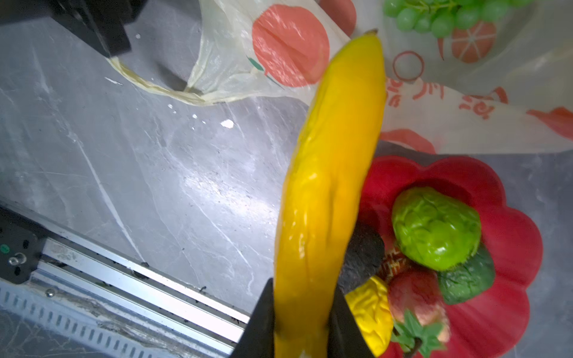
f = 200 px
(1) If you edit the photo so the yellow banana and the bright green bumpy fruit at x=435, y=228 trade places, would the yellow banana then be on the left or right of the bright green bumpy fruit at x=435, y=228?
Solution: right
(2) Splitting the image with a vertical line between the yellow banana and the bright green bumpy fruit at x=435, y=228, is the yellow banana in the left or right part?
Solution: left
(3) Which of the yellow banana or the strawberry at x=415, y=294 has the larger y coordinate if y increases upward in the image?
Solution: the yellow banana
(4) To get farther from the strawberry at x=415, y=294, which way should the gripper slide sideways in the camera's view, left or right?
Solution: left
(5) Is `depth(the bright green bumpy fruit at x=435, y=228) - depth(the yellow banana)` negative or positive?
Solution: positive
